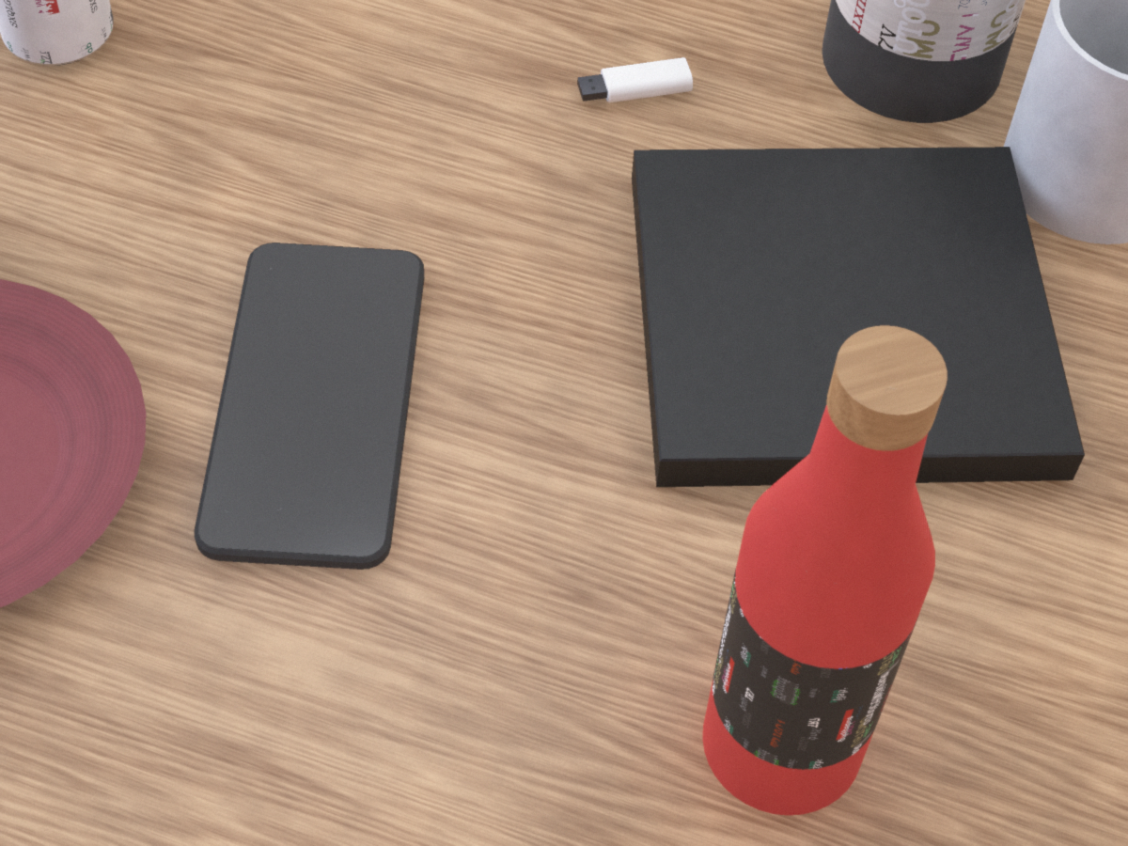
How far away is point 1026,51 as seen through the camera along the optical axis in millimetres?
899

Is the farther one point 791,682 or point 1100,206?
point 1100,206

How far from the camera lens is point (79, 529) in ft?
2.328

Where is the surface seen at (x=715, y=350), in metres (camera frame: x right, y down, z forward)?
(0.063, -0.030, 0.762)

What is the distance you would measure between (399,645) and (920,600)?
0.738 feet

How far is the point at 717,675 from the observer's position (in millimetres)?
636

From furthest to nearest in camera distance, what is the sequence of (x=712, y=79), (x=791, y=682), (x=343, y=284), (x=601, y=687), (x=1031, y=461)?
(x=712, y=79)
(x=343, y=284)
(x=1031, y=461)
(x=601, y=687)
(x=791, y=682)

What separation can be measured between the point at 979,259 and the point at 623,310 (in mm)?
156

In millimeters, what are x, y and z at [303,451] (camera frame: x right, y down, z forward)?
(-105, 12, 741)

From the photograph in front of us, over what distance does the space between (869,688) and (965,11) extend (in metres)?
0.356

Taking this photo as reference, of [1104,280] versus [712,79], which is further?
[712,79]

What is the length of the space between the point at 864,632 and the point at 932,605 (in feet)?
0.569

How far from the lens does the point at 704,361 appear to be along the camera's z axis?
75.8 centimetres

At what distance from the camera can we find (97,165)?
838mm

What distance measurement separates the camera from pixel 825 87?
2.889 ft

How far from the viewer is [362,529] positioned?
72.1 cm

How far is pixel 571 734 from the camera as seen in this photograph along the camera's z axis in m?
0.682

